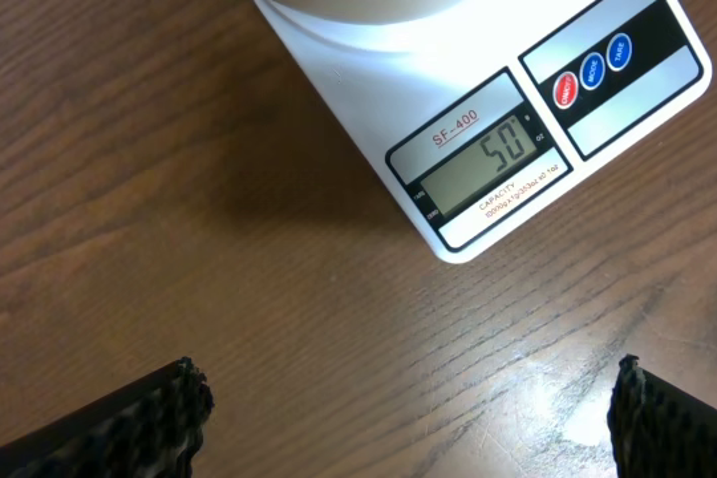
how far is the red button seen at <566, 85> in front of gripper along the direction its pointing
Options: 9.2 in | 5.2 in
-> 5.2 in
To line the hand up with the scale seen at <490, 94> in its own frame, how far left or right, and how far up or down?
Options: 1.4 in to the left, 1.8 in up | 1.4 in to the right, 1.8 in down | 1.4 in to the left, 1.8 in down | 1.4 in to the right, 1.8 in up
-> 1.4 in to the right, 1.8 in up
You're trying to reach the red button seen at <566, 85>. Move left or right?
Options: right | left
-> right
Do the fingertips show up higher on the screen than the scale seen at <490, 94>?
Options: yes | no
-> no
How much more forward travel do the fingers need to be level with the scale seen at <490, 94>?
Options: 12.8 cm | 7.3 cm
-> 12.8 cm
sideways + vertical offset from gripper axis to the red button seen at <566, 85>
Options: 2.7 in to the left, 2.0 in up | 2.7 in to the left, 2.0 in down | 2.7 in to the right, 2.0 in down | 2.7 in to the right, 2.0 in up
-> 2.7 in to the right, 2.0 in up
